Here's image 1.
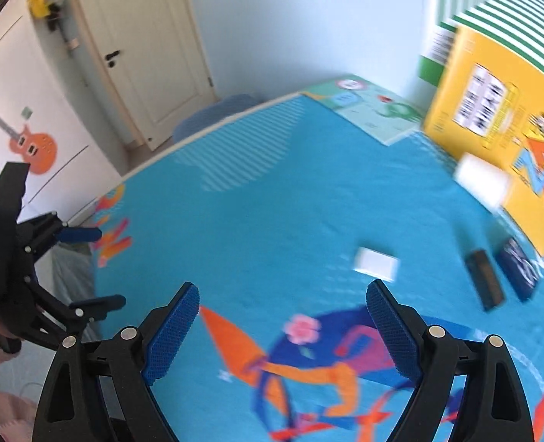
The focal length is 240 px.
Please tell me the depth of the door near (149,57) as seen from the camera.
Relative to the camera, the door near (149,57) sits at a depth of 128.8 centimetres.
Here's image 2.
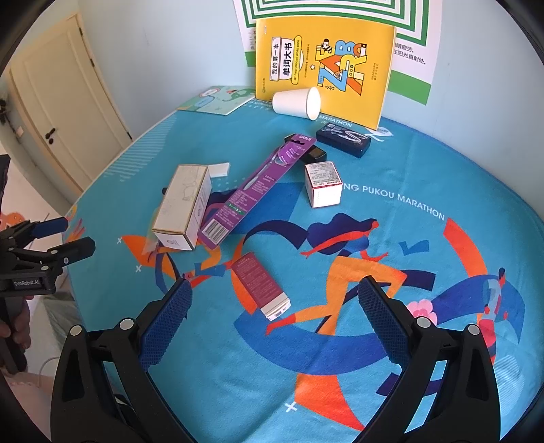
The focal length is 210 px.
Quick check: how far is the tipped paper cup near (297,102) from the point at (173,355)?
The segment joining the tipped paper cup near (297,102) and the point at (173,355) has a length of 46.3 centimetres.
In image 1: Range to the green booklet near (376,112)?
Measured from the camera, the green booklet near (376,112) is 40.1 centimetres away.
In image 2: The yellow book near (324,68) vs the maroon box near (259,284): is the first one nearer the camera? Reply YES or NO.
NO
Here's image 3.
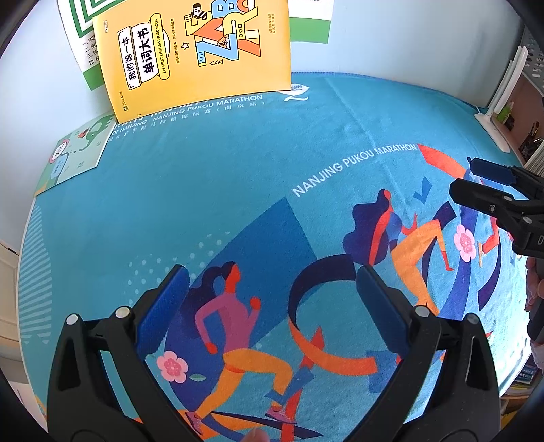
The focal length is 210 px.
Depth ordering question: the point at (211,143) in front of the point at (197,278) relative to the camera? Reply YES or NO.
NO
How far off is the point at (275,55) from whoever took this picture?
The camera sees the point at (275,55) at a depth of 26.4 centimetres.
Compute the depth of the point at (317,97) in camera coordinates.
The estimated depth of the point at (317,97) from the camera is 30.7 centimetres.
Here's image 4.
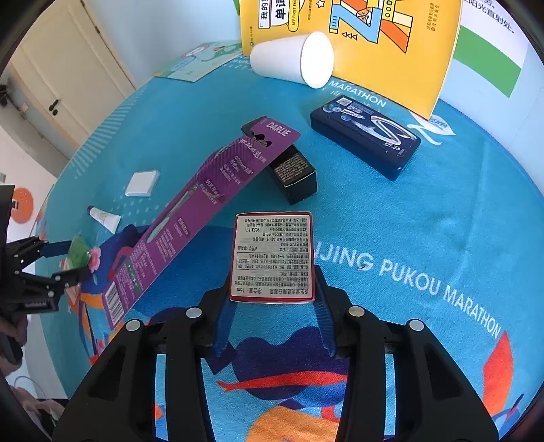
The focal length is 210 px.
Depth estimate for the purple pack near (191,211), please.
Judging by eye, the purple pack near (191,211) is 13.8 centimetres from the camera.
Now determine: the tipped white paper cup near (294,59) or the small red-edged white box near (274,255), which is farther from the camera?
Of the tipped white paper cup near (294,59) and the small red-edged white box near (274,255), the more distant from the viewpoint is the tipped white paper cup.
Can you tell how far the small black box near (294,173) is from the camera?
In camera coordinates, the small black box near (294,173) has a depth of 13.2 centimetres.
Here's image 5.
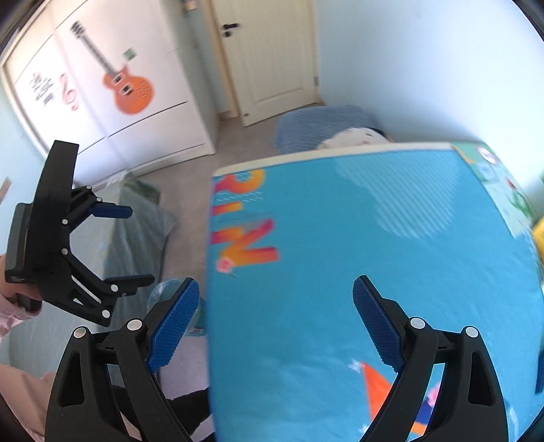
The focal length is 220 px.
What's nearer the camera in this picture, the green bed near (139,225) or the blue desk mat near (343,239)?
Weighing the green bed near (139,225) against the blue desk mat near (343,239) for camera distance, the nearer is the blue desk mat.
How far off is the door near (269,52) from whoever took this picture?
The camera is separated from the door near (269,52) by 135.8 centimetres.
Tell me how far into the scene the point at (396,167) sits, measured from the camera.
The point at (396,167) appears at a camera distance of 32.3 centimetres.
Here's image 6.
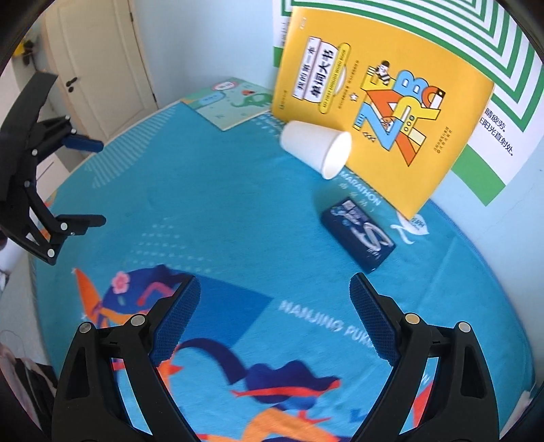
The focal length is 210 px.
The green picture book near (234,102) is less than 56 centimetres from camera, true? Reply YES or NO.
YES
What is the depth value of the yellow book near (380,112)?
The yellow book near (380,112) appears at a camera distance of 22.5 centimetres.
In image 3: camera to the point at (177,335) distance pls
The camera is separated from the point at (177,335) by 14.9 centimetres.
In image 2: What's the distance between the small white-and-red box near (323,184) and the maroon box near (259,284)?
The vector from the small white-and-red box near (323,184) to the maroon box near (259,284) has a length of 13.8 centimetres.
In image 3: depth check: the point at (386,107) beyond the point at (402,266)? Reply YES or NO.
YES
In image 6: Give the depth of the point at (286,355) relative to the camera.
The depth of the point at (286,355) is 17.9 centimetres.
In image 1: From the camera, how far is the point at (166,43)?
The point at (166,43) is at a depth of 130.8 centimetres.
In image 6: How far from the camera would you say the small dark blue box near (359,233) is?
The distance from the camera to the small dark blue box near (359,233) comes out to 22.6 centimetres.
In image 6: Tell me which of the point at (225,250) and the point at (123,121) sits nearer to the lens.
The point at (225,250) and the point at (123,121) differ in depth, and the closer of them is the point at (225,250).
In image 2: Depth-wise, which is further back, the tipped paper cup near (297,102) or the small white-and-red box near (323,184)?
Measured from the camera, the farther of the tipped paper cup near (297,102) and the small white-and-red box near (323,184) is the tipped paper cup.
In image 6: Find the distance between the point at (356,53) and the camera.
The z-distance from the camera to the point at (356,53) is 20.4 centimetres.
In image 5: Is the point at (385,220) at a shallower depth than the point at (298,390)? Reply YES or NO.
NO
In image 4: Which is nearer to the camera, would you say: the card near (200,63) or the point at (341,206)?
Of the card near (200,63) and the point at (341,206), nearest the camera position is the point at (341,206).
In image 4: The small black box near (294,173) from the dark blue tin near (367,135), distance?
A straight line from the small black box near (294,173) to the dark blue tin near (367,135) would be 7.2 centimetres long.
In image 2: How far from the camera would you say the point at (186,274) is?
Looking through the camera, the point at (186,274) is about 24.6 centimetres away.
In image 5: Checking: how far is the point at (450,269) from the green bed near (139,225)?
Between the point at (450,269) and the green bed near (139,225), the distance is 120.3 centimetres.
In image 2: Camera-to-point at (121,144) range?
The distance from the camera to the point at (121,144) is 166.3 centimetres.
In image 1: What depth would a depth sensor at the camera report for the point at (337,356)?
The point at (337,356) sits 20.0 centimetres from the camera.
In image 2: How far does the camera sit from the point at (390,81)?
Seen from the camera, the point at (390,81) lies at a depth of 31.5 centimetres.
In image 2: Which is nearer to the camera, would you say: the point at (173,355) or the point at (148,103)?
Of the point at (173,355) and the point at (148,103), the camera is closer to the point at (173,355).
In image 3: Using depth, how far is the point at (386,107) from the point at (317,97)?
Between the point at (386,107) and the point at (317,97), the distance is 13.2 centimetres.
